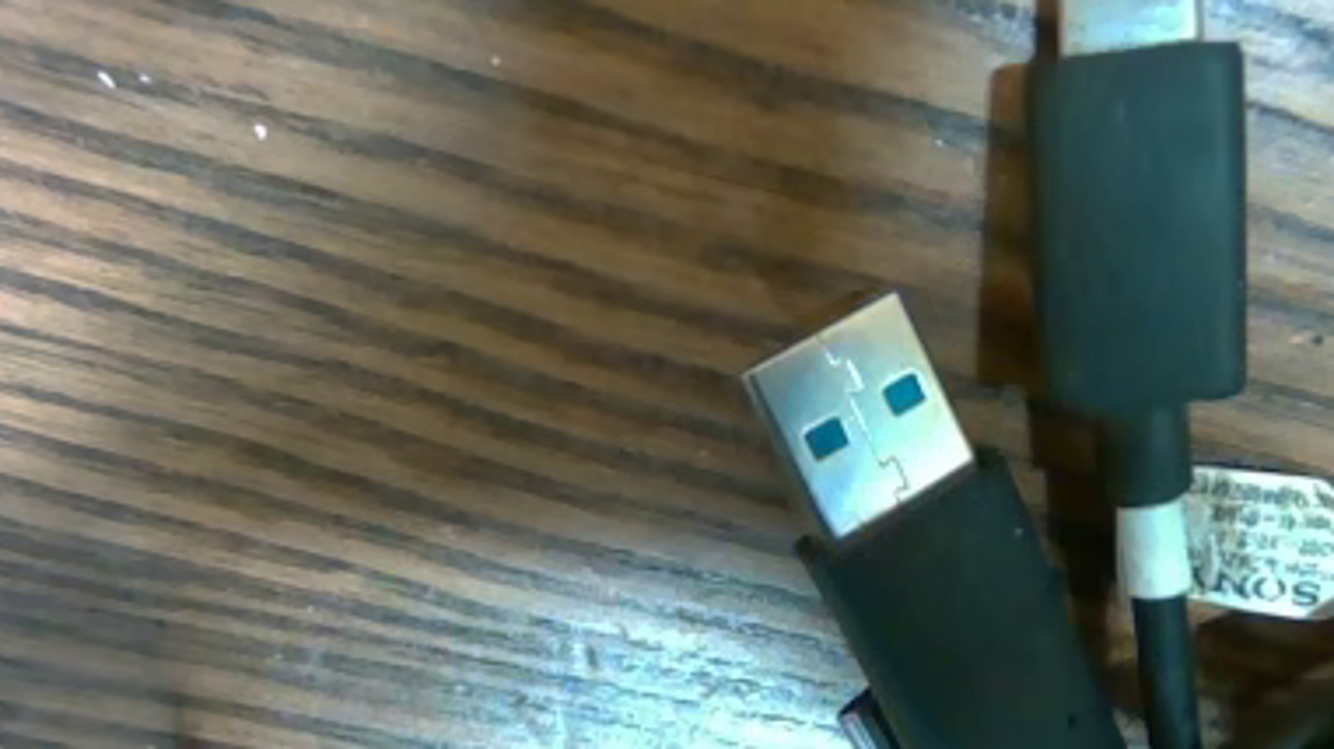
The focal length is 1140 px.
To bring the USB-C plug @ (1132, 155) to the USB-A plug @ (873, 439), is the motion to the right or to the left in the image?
left
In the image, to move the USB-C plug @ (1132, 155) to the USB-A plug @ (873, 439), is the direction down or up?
down
